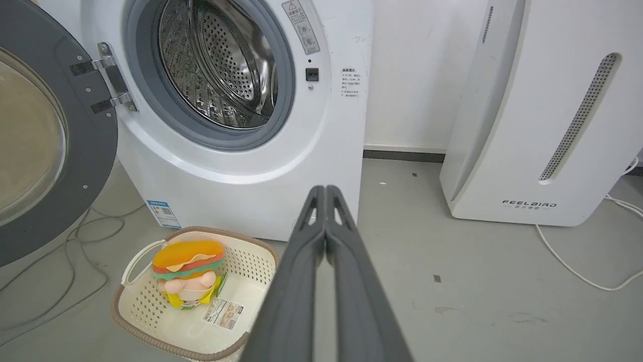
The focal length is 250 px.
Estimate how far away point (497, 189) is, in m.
0.658
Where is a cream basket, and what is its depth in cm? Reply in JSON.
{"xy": [179, 331], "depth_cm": 53.6}
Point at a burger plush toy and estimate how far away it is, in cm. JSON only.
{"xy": [186, 262], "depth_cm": 51.1}
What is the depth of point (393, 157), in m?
1.031
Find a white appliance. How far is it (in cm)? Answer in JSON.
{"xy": [545, 144], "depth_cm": 54.9}
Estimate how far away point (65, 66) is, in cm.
40.5
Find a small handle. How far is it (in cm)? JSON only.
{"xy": [154, 244], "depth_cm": 53.4}
